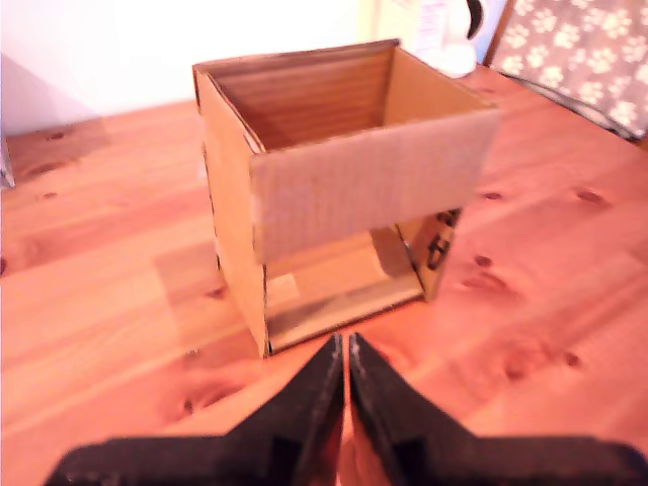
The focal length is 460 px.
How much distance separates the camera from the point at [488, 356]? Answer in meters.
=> Its depth is about 0.327 m.
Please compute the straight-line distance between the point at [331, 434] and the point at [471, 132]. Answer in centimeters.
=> Estimated: 20.2 cm.
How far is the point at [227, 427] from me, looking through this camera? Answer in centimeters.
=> I'd estimate 27.9 cm.
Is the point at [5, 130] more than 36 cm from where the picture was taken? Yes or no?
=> Yes.
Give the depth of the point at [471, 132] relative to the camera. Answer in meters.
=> Somewhere near 0.250 m.
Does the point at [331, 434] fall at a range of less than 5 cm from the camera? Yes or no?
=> No.
